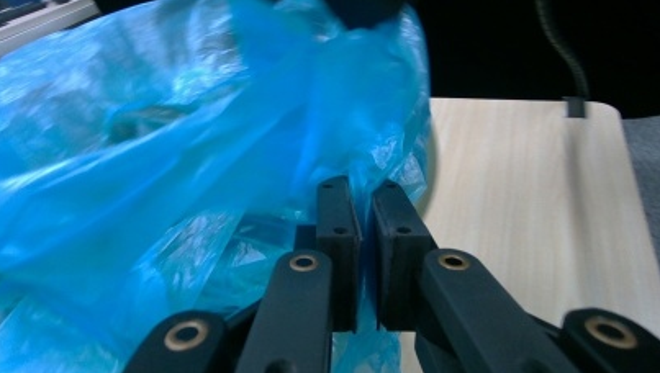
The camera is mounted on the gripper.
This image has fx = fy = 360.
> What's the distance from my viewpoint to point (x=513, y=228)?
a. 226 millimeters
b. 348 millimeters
b.
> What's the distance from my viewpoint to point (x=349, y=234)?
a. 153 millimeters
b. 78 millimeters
b.
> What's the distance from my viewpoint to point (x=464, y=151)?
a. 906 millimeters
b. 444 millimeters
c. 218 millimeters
b.
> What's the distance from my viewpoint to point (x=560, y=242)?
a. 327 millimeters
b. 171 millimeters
a.
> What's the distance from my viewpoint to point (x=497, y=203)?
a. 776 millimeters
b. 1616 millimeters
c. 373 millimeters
c.
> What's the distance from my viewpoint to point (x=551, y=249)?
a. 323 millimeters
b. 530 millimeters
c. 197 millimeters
a.
